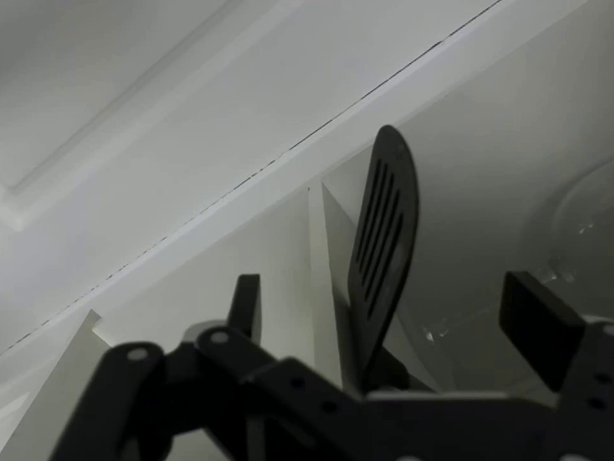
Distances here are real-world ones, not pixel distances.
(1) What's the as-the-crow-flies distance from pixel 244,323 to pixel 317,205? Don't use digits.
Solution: twenty centimetres
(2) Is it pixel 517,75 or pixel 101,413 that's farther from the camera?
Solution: pixel 517,75
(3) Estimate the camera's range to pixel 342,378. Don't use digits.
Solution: seventeen centimetres
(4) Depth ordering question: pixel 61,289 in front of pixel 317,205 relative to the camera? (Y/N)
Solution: N
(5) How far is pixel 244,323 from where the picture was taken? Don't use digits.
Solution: thirteen centimetres
